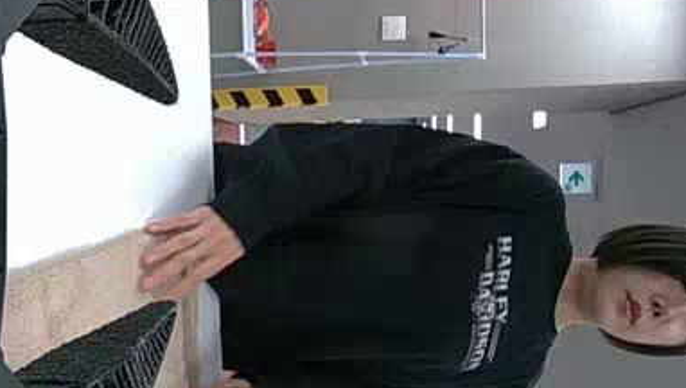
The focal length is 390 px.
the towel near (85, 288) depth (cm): 33.6
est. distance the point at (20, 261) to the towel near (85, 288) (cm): 6.7
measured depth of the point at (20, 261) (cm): 28.0
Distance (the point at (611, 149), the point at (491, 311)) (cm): 276.4
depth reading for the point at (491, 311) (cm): 60.9
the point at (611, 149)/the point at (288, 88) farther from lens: point at (611, 149)
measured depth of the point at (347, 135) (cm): 59.8
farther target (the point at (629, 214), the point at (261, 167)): point at (629, 214)
